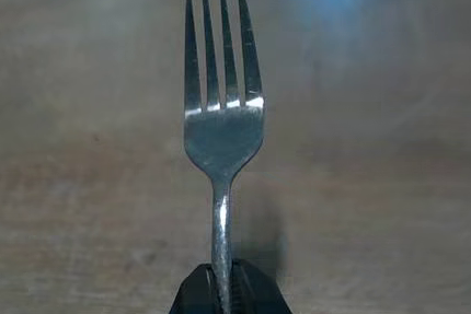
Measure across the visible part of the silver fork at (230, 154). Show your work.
Actual size ≈ 1.8 cm
Opposite edges: (187, 154), (254, 154)
Apparent size = 254 − 187 = 67 px
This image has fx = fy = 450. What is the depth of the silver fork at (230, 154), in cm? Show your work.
Distance from the camera = focal length × actual size ÷ apparent size = 450 × 1.8 ÷ 67 = 12.1 cm
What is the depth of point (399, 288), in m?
0.152
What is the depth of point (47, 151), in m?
0.254
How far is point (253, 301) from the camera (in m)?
0.085
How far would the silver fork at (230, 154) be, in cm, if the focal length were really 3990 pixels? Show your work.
Distance from the camera = focal length × actual size ÷ apparent size = 3990 × 1.8 ÷ 67 = 107.2 cm
